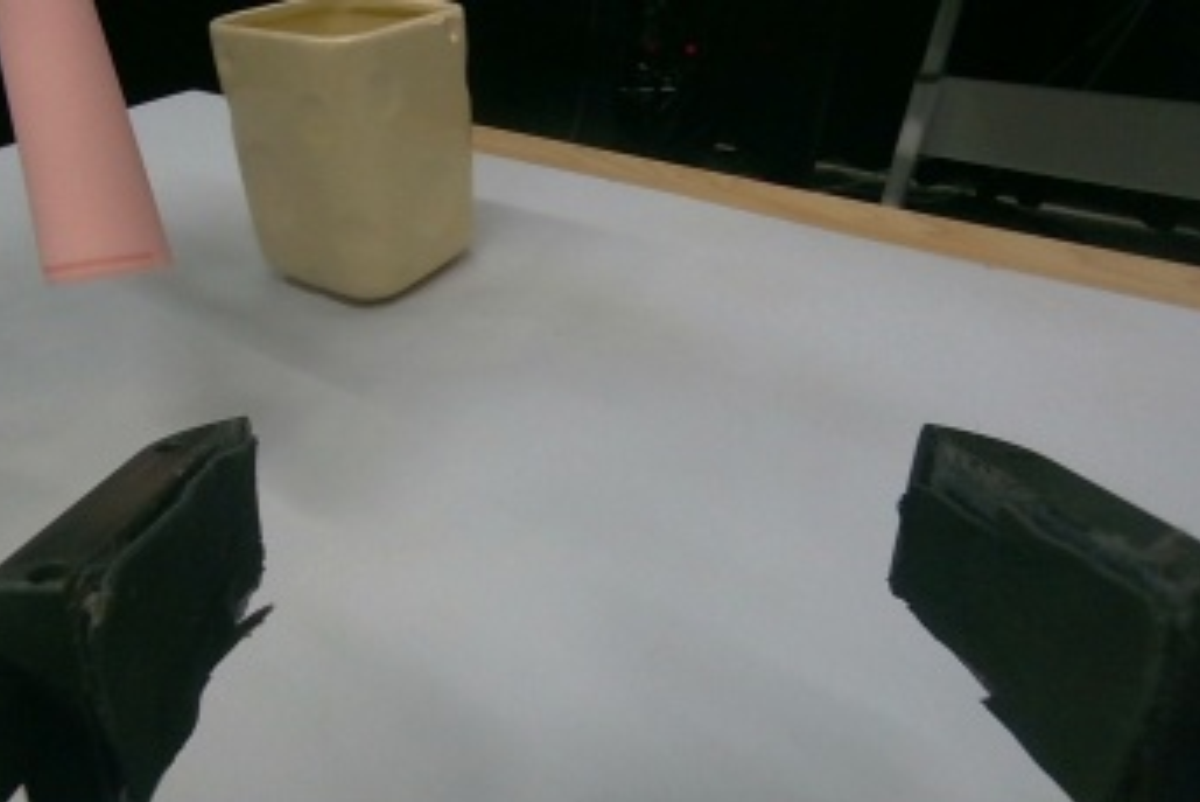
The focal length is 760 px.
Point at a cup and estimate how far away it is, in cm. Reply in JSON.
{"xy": [358, 145], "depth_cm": 29.0}
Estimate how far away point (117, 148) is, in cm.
17.9
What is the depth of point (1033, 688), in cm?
7.3
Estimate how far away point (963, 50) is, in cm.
142.6
